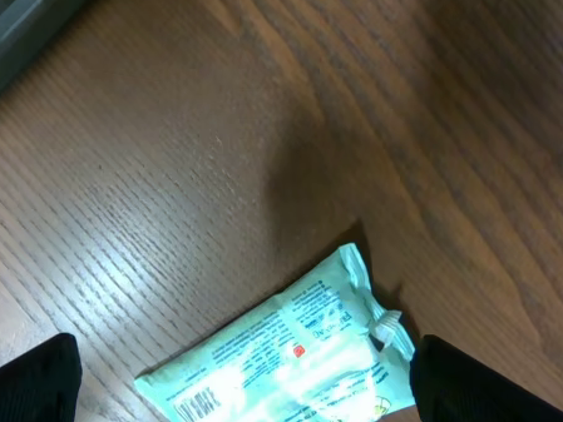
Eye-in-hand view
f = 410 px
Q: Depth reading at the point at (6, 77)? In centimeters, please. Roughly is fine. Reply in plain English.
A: Its depth is about 18 centimeters.
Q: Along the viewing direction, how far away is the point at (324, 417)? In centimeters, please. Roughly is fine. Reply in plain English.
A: The depth is 20 centimeters.
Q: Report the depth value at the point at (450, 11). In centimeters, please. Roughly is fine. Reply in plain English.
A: I'd estimate 21 centimeters.
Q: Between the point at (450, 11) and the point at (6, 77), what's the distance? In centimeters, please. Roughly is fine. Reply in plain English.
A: Straight line: 22 centimeters.
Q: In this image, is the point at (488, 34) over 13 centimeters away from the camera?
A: Yes.
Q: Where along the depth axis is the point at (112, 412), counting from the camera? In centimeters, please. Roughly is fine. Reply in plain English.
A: Roughly 21 centimeters from the viewpoint.
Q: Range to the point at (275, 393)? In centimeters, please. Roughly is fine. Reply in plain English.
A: Maybe 20 centimeters.
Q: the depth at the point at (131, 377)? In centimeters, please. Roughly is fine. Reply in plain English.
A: Roughly 21 centimeters from the viewpoint.
